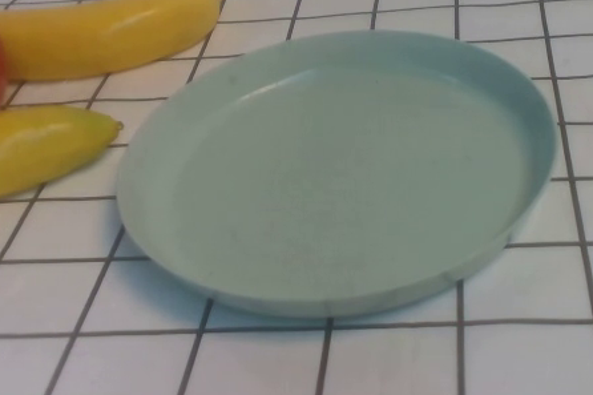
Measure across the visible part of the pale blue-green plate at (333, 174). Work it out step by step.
Real span: about 18.8 cm
Edge pixels: (121, 211), (555, 139)
Span in the image = sqrt((555 - 121)^2 + (211 - 139)^2) = 440 px
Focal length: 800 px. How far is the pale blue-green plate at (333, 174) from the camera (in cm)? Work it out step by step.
Depth = focal length * real span / span in the image = 800 * 18.8 / 440 = 34.2 cm
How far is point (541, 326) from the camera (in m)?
0.293
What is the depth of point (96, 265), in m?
0.341
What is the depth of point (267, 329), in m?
0.305
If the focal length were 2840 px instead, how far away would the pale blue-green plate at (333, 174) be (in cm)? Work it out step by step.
Depth = focal length * real span / span in the image = 2840 * 18.8 / 440 = 121.3 cm
